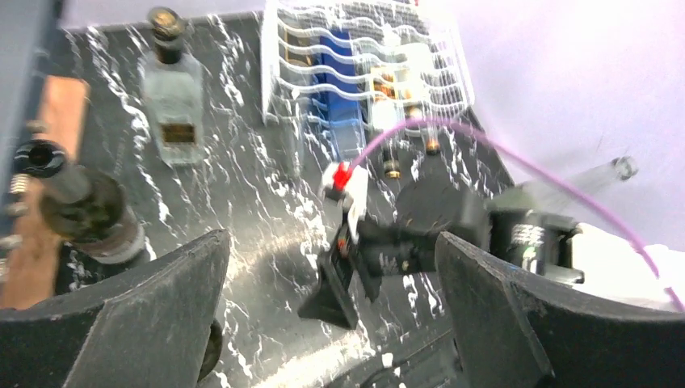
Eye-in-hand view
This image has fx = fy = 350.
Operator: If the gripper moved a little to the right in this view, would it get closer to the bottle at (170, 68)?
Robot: no
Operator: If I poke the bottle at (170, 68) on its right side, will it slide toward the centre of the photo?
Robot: no
